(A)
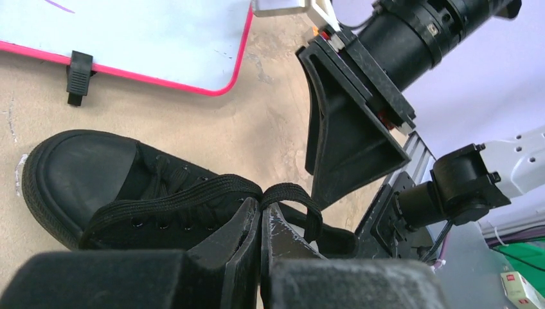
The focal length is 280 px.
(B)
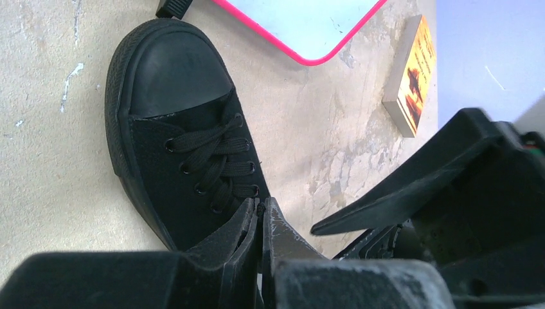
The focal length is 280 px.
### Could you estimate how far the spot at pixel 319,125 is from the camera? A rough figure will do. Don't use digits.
Three hundred nineteen millimetres

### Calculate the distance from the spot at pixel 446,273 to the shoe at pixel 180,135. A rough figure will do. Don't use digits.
One hundred fifty-nine millimetres

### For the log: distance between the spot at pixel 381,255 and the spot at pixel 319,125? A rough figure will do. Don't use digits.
Two hundred thirty-three millimetres

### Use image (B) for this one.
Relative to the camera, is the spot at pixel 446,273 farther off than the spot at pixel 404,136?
No

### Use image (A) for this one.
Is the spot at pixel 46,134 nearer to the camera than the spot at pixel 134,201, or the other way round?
The spot at pixel 134,201

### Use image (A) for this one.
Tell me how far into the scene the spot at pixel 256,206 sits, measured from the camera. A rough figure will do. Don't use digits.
One hundred twenty-four millimetres

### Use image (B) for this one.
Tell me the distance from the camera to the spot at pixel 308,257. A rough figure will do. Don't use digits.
Seventy-four millimetres

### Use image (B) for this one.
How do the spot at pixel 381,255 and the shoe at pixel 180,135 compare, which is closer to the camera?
The shoe at pixel 180,135

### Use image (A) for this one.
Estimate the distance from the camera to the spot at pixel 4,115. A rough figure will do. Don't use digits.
One hundred ninety millimetres

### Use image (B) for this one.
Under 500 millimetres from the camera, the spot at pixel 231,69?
Yes

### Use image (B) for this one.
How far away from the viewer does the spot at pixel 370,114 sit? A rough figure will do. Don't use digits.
Three hundred ninety-eight millimetres

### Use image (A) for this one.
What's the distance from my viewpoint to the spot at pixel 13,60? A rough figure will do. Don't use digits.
Two hundred eight millimetres

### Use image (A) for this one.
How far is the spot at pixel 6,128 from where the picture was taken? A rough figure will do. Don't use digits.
One hundred eighty-eight millimetres

